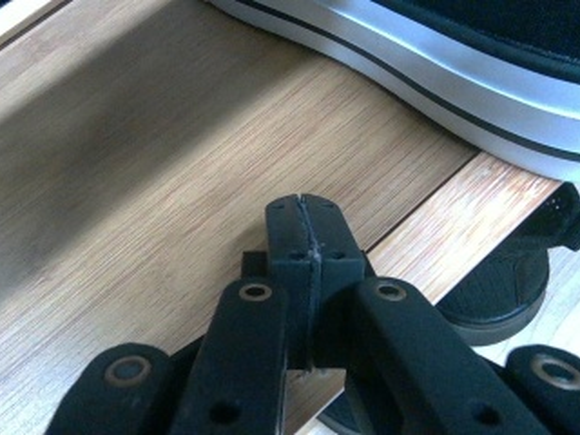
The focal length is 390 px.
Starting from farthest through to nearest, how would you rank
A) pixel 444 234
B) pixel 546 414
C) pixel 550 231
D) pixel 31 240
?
pixel 550 231 → pixel 31 240 → pixel 444 234 → pixel 546 414

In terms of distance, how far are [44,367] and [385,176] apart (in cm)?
11.5

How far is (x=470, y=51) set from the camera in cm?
10.3

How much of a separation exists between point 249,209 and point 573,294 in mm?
253

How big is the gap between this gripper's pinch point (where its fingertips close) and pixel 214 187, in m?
0.034

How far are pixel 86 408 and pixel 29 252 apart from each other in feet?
0.326

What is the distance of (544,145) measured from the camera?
104mm

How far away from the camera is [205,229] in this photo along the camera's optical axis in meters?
0.121

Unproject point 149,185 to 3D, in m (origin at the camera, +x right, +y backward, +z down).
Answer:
(-0.048, -0.131, -0.011)

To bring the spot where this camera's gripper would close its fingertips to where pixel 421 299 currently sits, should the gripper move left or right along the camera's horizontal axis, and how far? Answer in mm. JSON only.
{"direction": "right", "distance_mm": 21}

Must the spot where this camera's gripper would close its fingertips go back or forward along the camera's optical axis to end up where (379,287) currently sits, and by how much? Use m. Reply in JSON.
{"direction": "back", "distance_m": 0.040}

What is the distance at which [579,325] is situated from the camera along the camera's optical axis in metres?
0.262

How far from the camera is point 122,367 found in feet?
0.190

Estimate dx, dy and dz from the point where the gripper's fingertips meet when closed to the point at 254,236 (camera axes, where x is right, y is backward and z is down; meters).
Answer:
(-0.012, -0.004, -0.002)

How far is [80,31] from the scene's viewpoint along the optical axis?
172 millimetres

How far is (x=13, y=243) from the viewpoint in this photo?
129mm

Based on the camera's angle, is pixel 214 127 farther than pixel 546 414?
Yes

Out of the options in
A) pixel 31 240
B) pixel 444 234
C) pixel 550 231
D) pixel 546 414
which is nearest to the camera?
pixel 546 414

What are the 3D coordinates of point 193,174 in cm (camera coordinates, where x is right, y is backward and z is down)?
(-3.3, -13.0, -1.4)

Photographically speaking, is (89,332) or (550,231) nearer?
(89,332)

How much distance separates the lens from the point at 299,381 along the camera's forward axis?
8.2 cm

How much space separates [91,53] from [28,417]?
0.465 ft

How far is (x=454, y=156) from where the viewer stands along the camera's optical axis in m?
0.118

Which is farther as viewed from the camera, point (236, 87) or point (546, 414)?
point (236, 87)

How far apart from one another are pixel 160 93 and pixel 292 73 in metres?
0.051

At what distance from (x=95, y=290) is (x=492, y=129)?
0.124 metres

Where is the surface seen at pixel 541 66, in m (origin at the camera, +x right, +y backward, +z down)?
(0.059, -0.096, -0.036)
